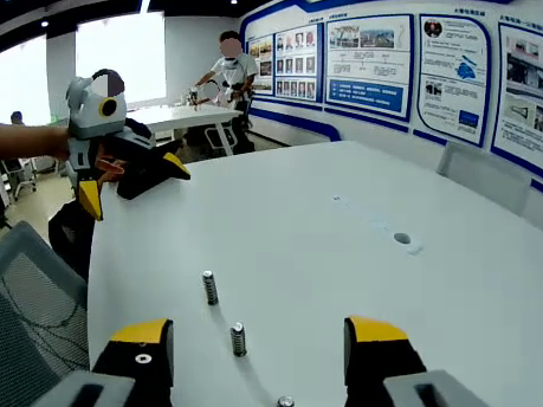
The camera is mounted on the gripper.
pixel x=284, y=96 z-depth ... 351.7 centimeters.
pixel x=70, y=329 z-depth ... 25.1 centimeters.
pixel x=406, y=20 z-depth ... 156.6 centimeters.
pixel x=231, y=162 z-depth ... 88.2 centimeters.
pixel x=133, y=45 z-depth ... 326.6 centimeters.
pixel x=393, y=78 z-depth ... 195.3 centimeters.
